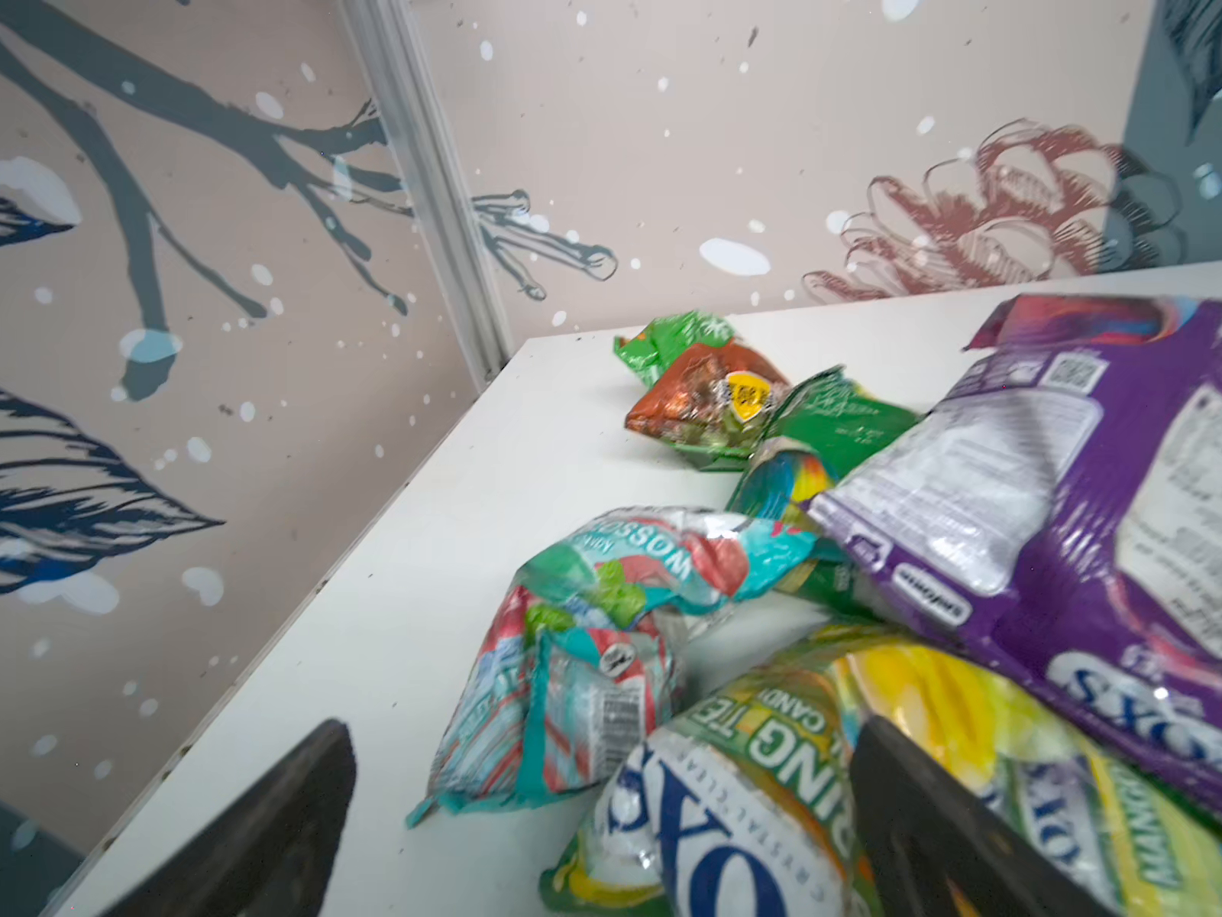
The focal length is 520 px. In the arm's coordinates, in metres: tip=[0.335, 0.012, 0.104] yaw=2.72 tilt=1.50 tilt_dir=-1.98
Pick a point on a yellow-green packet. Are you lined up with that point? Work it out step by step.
Yellow-green packet: pixel (741, 762)
Spot straight below the gripper: (634, 851)
Gap right in the image ≈ 0.027 m
Gap up in the image ≈ 0.009 m
Image right, in the arm's axes = (cos(yaw), sin(yaw)) = (cos(2.72), sin(2.72)) = (-0.912, 0.409)
Image up, in the arm's axes = (-sin(yaw), cos(yaw)) = (-0.409, -0.912)
Move = gap right × image right + gap up × image up = 0.027 × (-0.912, 0.409) + 0.009 × (-0.409, -0.912) = (-0.028, 0.003) m
Goal = tip + move = (0.335, 0.012) + (-0.028, 0.003) = (0.307, 0.015) m
Length of the move = √((-0.028)² + 0.003²) = 0.028 m
Lined up (within 0.02 m)? 0.028 ≥ 0.02, so no
